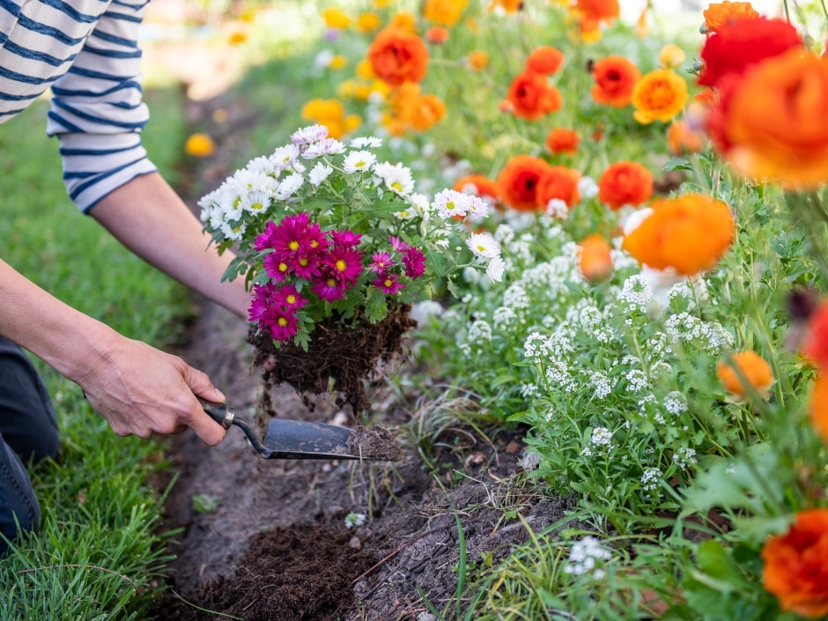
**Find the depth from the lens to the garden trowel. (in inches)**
~38.7 inches.

